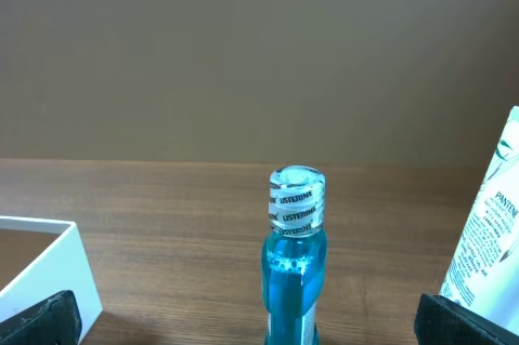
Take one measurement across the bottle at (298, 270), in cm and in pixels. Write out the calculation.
Actual span: about 3.6 cm
Opposite edges: (262, 270), (324, 270)
Span in the image = 324 - 262 = 62 px
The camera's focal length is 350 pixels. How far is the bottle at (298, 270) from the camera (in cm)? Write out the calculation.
Distance from the camera = focal length * actual span / span in the image = 350 * 3.6 / 62 = 20.3 cm
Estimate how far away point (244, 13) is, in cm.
51.2
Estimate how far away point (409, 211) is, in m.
0.483
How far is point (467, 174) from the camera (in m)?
0.576
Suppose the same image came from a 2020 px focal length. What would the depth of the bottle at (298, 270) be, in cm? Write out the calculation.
Distance from the camera = focal length * actual span / span in the image = 2020 * 3.6 / 62 = 117.3 cm
